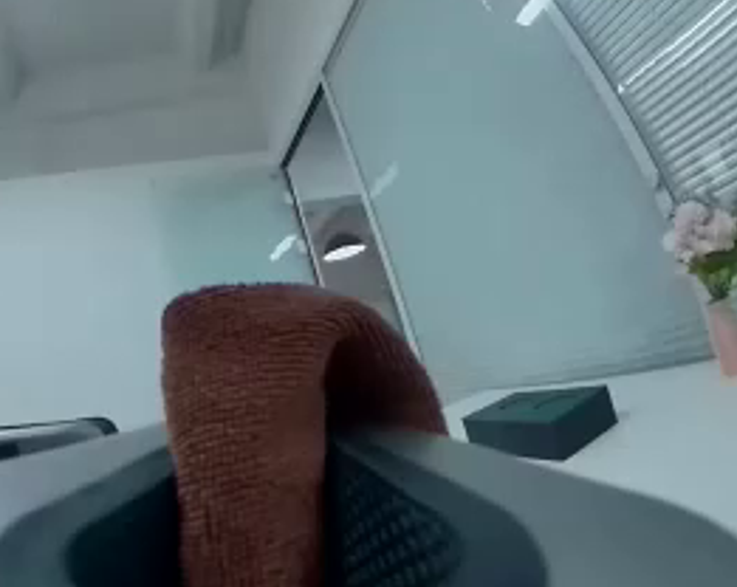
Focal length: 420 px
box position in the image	[537, 421]
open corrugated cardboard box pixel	not visible
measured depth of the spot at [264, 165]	2.72 metres
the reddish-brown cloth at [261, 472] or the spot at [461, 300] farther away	the spot at [461, 300]
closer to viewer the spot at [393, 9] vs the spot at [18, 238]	the spot at [393, 9]
